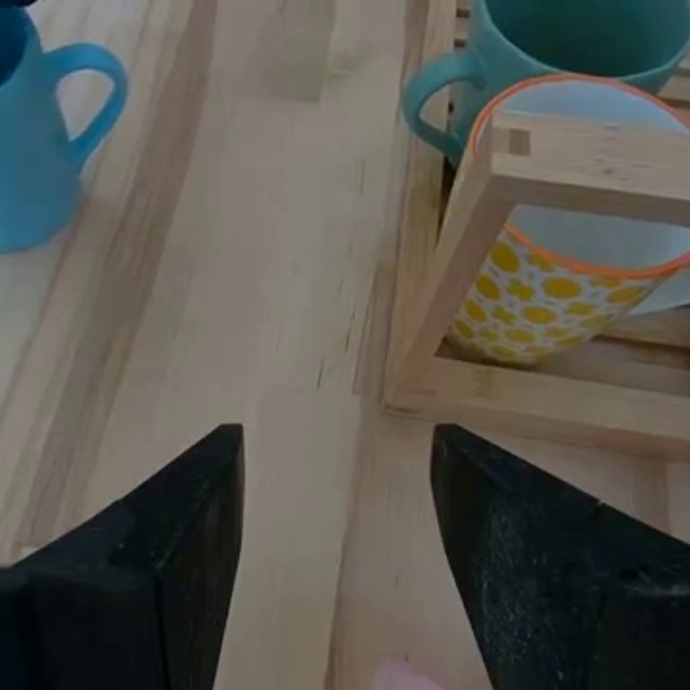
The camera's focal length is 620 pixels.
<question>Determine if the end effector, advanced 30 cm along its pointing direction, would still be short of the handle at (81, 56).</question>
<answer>no</answer>
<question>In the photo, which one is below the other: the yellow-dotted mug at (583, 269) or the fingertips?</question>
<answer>the fingertips</answer>
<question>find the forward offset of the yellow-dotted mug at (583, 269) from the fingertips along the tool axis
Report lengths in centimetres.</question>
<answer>9.3 cm</answer>
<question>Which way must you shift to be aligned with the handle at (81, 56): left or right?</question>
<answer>left</answer>
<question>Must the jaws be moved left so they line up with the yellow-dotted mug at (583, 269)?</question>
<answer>no</answer>
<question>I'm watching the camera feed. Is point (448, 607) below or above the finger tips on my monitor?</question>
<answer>below</answer>
